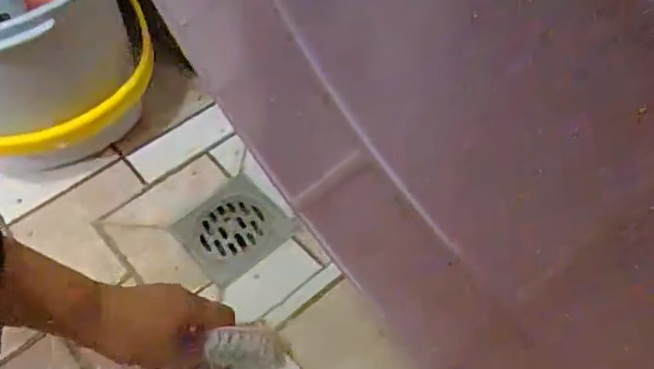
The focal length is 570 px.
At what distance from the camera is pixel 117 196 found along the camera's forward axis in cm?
64.8

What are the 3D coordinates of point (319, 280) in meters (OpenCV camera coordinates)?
(-0.007, 0.097, 0.570)

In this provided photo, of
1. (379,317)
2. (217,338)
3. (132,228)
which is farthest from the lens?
(132,228)

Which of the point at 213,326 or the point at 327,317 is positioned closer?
the point at 213,326

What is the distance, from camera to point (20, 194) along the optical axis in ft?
2.109

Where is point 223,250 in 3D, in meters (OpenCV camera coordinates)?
(-0.112, 0.071, 0.613)

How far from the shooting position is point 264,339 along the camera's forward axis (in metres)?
0.489

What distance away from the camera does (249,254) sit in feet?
1.975

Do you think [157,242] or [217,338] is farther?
[157,242]

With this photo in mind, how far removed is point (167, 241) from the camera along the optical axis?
0.617m

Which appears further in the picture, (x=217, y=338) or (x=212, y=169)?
(x=212, y=169)

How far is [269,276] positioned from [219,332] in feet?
0.358

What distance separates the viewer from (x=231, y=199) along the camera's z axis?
2.130 ft

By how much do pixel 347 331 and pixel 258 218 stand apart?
6.59 inches

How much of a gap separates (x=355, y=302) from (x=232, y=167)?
0.226 m

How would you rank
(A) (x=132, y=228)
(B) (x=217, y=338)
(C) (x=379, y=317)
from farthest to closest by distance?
(A) (x=132, y=228)
(C) (x=379, y=317)
(B) (x=217, y=338)

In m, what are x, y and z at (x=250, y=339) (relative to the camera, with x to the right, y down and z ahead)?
(-0.066, 0.133, 0.488)

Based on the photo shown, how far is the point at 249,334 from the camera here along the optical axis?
19.17 inches

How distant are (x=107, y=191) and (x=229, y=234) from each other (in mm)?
151

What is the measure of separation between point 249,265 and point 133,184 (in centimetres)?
17.6

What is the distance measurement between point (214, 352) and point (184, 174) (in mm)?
252

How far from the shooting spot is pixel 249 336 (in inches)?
19.20
